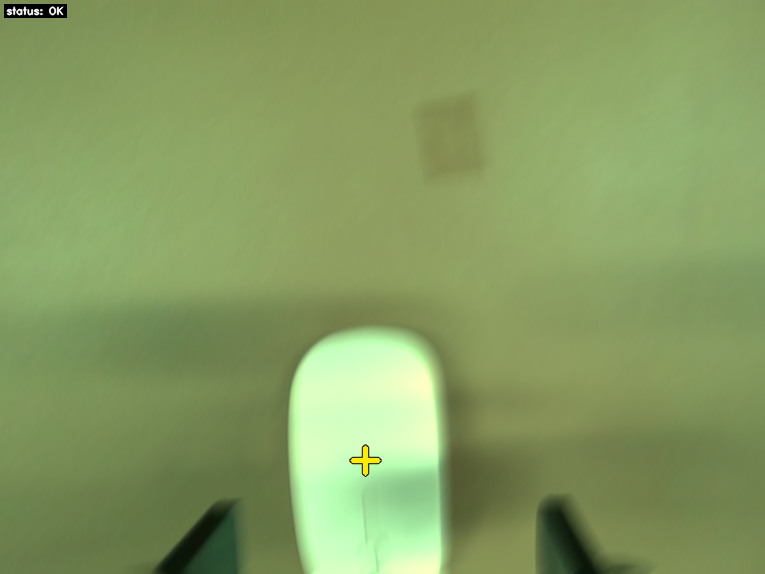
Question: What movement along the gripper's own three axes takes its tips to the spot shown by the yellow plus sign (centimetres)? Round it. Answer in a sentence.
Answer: In the tool frame, the spot shown by the yellow plus sign is offset from the fingertips by 1 centimeter left, 0 centimeters up and 4 centimeters forward.

